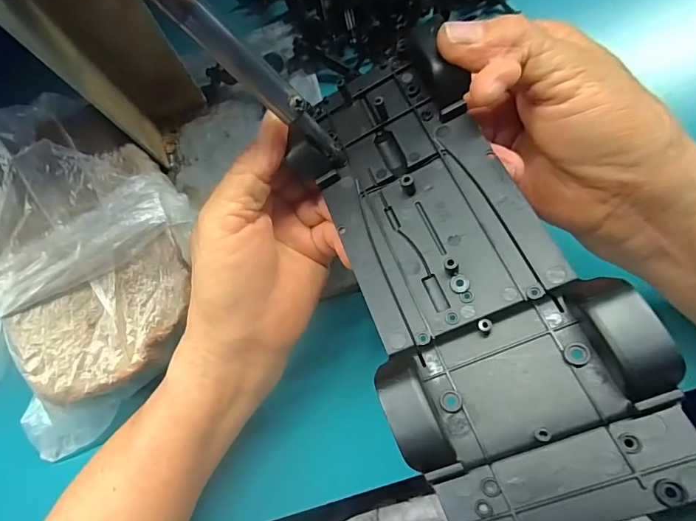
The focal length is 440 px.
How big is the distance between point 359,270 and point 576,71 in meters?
0.109

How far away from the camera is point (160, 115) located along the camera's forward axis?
0.995 ft

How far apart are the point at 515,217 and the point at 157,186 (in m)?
0.195

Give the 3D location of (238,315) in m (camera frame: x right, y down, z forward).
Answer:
(-0.051, 0.026, 0.199)

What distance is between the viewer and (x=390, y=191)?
0.190 metres

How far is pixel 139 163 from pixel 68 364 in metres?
0.124

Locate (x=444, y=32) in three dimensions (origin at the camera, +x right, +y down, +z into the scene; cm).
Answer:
(3.5, -8.4, 17.5)

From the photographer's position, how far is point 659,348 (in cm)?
12.9

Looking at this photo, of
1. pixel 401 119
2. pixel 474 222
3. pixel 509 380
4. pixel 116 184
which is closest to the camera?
pixel 509 380

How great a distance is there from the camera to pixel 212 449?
8.84 inches

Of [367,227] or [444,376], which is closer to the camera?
[444,376]

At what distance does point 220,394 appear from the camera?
211 millimetres

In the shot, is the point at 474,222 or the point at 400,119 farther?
the point at 400,119

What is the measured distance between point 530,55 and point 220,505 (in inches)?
11.45

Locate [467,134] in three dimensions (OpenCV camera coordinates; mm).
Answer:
(47, -51, 189)

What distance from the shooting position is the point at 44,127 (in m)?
0.247

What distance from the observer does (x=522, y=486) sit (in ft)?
0.442

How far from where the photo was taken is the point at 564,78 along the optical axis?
17.9 centimetres

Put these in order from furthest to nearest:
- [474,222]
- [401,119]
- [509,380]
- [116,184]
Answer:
[116,184], [401,119], [474,222], [509,380]

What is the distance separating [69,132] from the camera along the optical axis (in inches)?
9.81

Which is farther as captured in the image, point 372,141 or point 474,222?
point 372,141

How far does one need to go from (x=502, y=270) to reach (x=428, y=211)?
3.7 cm

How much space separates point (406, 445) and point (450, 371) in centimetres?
3.0
